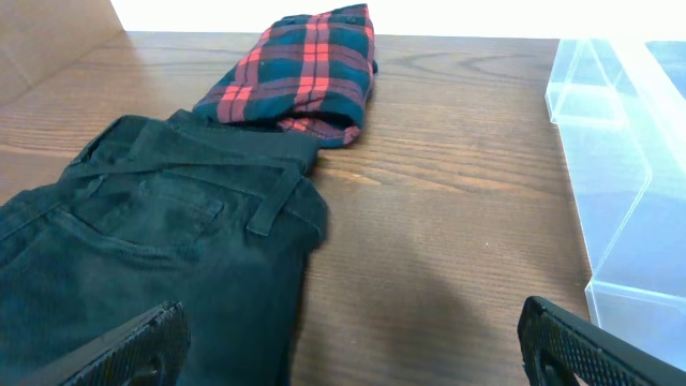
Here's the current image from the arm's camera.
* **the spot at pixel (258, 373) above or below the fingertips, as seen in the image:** below
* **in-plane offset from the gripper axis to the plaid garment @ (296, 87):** 0.046 meters left / 0.017 meters up
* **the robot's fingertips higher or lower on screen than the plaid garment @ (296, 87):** lower
